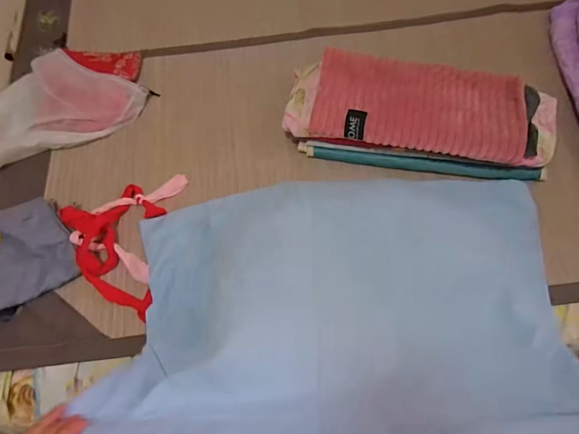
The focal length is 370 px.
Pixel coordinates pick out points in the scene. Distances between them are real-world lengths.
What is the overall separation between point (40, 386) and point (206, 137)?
0.589 meters

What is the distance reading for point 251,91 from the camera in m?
0.901

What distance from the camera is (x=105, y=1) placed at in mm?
1046

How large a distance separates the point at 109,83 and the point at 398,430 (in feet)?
2.852

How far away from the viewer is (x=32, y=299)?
0.685 m

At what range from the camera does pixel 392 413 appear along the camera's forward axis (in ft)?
1.434

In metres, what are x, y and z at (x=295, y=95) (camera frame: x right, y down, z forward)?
(0.013, -0.259, 0.823)

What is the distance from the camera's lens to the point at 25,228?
28.31 inches

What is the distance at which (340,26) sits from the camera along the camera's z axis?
3.233 feet

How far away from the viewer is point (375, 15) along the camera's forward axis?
0.994 meters

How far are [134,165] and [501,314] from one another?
2.532ft

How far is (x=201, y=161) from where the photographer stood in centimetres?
83.2

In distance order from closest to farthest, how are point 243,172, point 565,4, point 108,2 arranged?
point 243,172
point 565,4
point 108,2

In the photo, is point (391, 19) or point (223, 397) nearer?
point (223, 397)

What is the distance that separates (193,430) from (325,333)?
22.0cm

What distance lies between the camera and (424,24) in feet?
3.236

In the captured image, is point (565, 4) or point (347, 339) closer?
point (347, 339)

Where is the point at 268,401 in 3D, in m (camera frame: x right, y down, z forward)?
(-0.027, 0.242, 0.463)

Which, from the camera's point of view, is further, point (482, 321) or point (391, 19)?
point (391, 19)

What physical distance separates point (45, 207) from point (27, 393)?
348 mm

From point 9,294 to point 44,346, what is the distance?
116 millimetres

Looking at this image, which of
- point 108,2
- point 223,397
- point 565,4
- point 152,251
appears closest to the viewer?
point 223,397

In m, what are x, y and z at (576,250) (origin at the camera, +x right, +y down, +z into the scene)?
(0.574, 0.070, 0.730)
